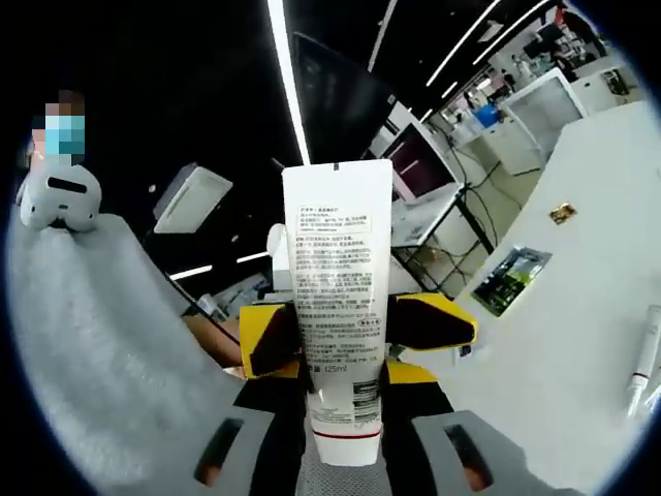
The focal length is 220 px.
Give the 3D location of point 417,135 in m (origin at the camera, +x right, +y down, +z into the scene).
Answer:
(0.215, -0.357, 0.539)

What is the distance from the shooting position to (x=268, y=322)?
72mm

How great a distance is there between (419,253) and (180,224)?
10.197ft

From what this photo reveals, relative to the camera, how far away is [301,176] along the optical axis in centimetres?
8.9

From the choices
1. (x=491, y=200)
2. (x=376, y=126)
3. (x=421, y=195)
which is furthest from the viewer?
(x=491, y=200)

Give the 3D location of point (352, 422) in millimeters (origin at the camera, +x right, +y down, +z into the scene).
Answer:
(5, 89, 95)

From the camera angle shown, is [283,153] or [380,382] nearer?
[380,382]

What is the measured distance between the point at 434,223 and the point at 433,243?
1.55m

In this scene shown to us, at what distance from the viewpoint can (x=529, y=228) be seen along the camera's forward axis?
35.6 cm

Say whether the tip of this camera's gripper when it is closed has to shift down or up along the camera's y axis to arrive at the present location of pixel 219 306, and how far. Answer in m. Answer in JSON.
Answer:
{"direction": "down", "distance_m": 0.934}

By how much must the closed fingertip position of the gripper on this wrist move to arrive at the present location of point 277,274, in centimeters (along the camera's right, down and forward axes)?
(-6.5, -4.3, 4.4)

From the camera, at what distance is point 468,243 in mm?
1910

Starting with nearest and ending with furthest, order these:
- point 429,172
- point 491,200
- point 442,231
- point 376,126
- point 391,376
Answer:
point 391,376 → point 376,126 → point 429,172 → point 442,231 → point 491,200

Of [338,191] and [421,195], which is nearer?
[338,191]

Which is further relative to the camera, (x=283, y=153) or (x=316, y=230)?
(x=283, y=153)

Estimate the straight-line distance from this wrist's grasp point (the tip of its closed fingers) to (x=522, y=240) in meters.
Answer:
0.45

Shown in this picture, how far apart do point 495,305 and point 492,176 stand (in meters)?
3.61

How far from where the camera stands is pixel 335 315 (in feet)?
0.29

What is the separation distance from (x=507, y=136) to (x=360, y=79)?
2500 mm

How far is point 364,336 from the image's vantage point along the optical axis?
91mm

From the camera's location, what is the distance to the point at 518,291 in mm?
276

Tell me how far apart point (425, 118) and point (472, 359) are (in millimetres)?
5301

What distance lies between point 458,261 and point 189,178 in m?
2.98

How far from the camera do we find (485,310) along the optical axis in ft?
1.05

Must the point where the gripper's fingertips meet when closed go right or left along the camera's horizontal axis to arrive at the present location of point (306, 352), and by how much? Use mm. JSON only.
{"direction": "left", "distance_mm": 28}

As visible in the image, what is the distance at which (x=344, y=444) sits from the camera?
0.10 meters

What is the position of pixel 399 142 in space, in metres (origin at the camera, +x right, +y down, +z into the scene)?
(0.180, -0.381, 0.627)
